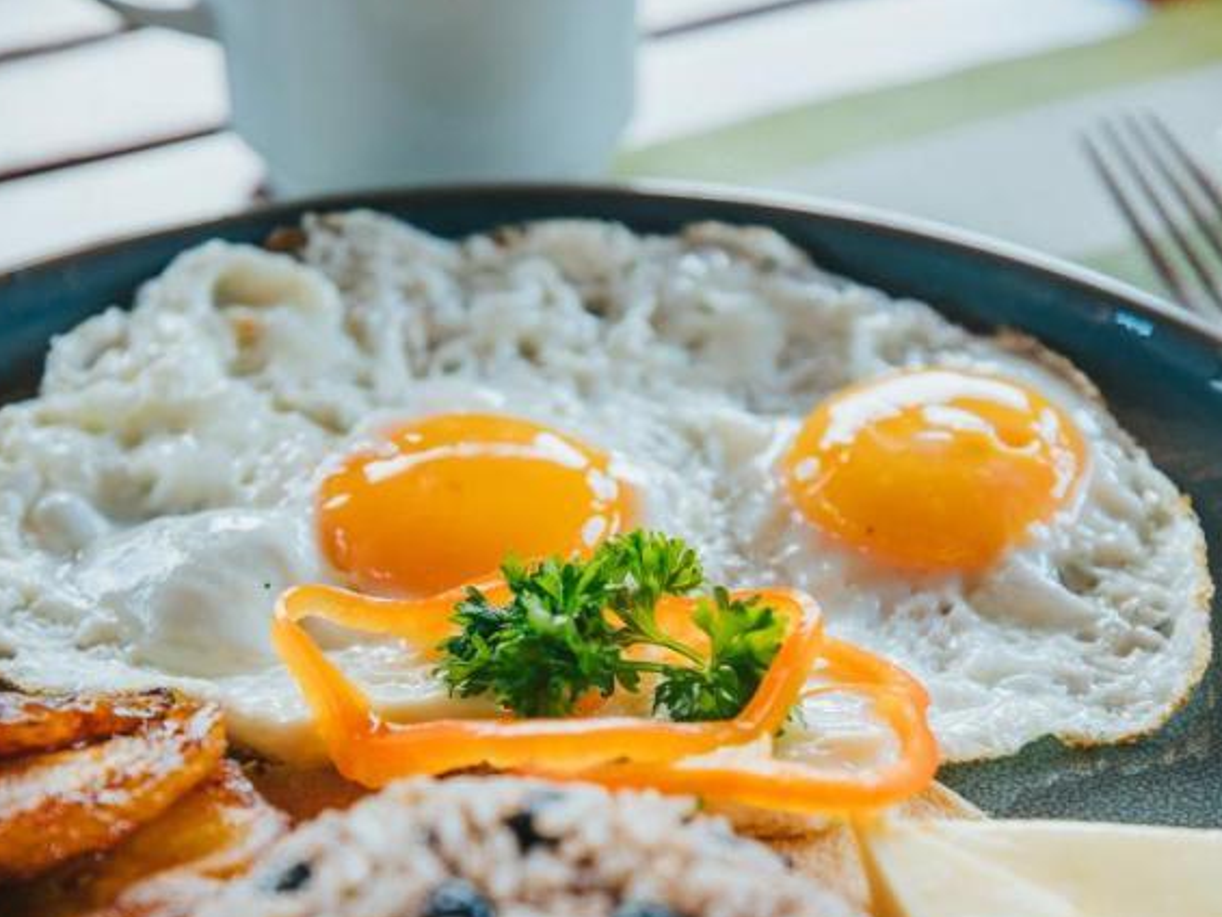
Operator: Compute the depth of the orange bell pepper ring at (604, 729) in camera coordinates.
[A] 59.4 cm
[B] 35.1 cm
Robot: [B] 35.1 cm
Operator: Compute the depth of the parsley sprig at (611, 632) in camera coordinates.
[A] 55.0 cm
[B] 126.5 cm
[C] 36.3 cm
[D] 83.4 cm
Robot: [C] 36.3 cm
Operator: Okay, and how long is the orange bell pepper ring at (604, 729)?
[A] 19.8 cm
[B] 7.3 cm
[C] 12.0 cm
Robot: [B] 7.3 cm
